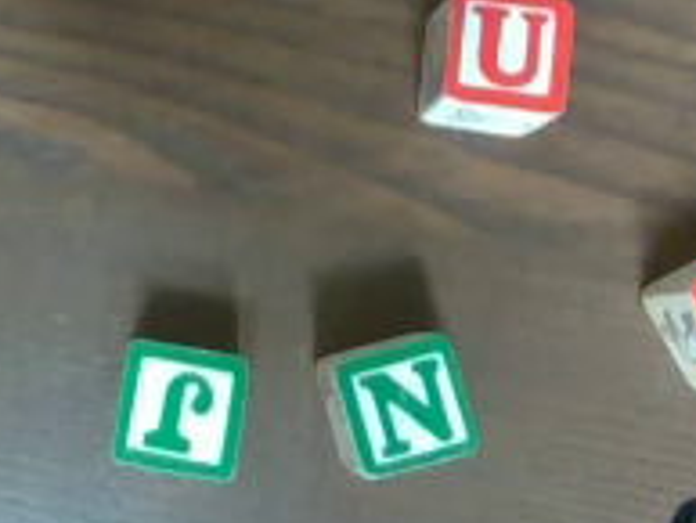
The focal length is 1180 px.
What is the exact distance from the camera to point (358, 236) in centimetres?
32.9

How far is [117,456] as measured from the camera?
28.4 centimetres

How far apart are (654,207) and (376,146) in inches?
2.97

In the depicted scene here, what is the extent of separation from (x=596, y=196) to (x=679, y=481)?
77mm

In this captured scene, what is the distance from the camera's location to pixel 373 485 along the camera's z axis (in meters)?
0.325

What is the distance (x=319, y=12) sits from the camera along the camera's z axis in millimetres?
332

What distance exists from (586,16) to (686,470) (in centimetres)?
12.4

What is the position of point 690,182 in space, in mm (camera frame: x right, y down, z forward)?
(89, -22, 345)

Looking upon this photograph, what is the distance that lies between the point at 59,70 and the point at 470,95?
0.110 m

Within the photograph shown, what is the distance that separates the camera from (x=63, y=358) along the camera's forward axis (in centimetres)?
31.3

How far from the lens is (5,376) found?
0.310 m

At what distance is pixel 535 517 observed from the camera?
1.087ft

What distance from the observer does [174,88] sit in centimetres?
32.4

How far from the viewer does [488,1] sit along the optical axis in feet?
1.011

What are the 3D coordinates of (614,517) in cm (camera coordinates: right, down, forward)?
(6.6, 6.5, 33.5)

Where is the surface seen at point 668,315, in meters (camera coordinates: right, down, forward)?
(0.079, 0.013, 0.330)

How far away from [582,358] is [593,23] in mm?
92

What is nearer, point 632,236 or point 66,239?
point 66,239
